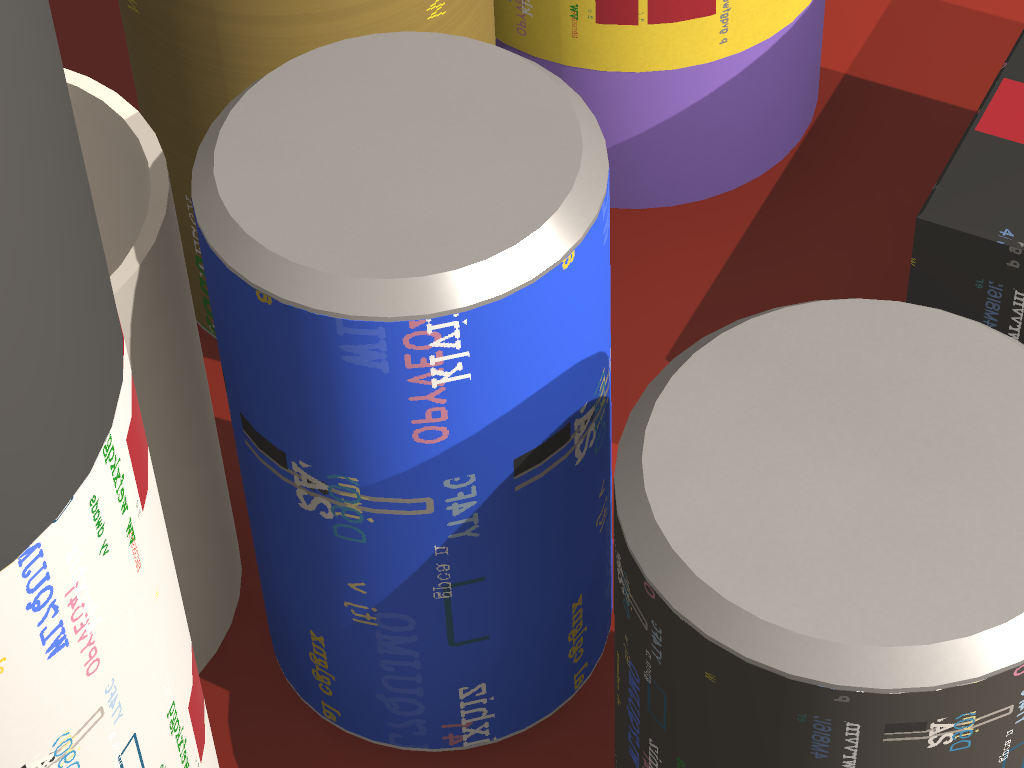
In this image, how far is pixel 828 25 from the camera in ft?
1.921

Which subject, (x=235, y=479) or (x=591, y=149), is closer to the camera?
(x=591, y=149)

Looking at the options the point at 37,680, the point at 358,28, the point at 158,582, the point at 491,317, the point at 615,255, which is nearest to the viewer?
the point at 37,680

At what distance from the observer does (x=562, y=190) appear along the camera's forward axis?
14.54 inches

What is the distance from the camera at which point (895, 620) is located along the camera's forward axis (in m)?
0.326

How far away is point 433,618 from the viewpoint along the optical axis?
412 mm

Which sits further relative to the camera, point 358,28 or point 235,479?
point 235,479

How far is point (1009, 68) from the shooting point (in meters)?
0.451

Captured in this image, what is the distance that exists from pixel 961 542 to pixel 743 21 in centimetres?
20.3

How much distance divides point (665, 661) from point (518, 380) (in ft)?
0.179

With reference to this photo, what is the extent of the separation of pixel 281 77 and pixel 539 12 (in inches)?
5.13

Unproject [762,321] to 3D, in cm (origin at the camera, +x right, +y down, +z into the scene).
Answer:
(3.8, -0.9, 36.5)

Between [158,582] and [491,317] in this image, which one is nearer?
[158,582]

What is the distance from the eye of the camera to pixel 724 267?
0.530 meters

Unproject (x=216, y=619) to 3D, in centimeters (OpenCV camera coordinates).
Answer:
(-5.6, 4.5, 45.9)

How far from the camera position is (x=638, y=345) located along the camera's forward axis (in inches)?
20.27

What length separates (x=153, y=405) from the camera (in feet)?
1.339

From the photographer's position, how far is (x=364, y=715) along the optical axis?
0.437 metres

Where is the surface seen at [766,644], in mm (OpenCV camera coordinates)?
(35, 35, 327)

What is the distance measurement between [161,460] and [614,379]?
12.4 centimetres

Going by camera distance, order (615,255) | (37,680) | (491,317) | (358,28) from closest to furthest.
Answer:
(37,680), (491,317), (358,28), (615,255)

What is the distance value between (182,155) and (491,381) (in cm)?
12.9

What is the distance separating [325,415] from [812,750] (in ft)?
0.309
